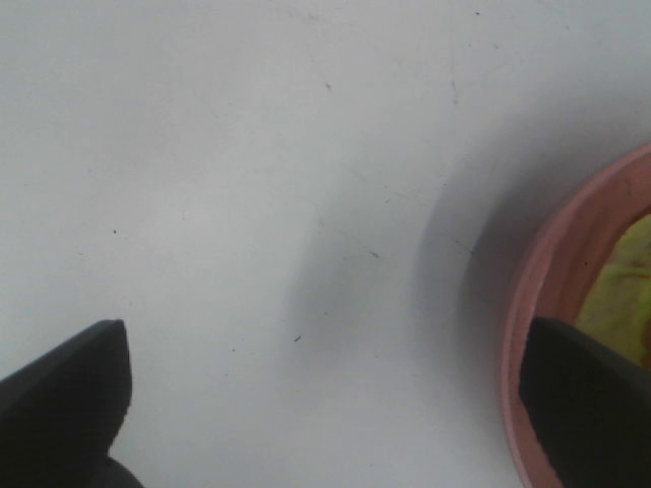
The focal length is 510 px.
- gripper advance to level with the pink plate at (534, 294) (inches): 4
